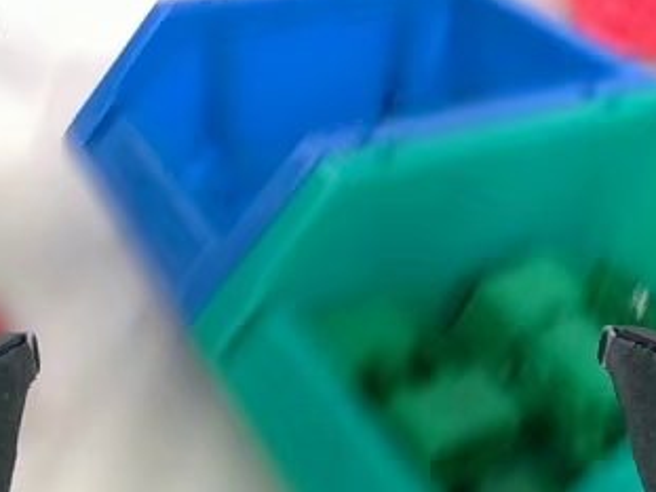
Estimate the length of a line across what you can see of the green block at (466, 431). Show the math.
True span ≈ 2.5 cm
Opposite edges: (427, 383), (490, 460)
Span in pixels = sqrt((490 - 427)^2 + (460 - 383)^2) = 99 px
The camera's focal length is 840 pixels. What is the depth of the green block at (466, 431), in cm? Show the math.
Distance = focal length * true span / span in pixels = 840 * 2.5 / 99 = 21.2 cm
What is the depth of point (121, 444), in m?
0.238
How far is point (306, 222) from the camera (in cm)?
21.7
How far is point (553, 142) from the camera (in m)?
0.247
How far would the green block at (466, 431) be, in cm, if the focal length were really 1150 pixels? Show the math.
Distance = focal length * true span / span in pixels = 1150 * 2.5 / 99 = 29.0 cm
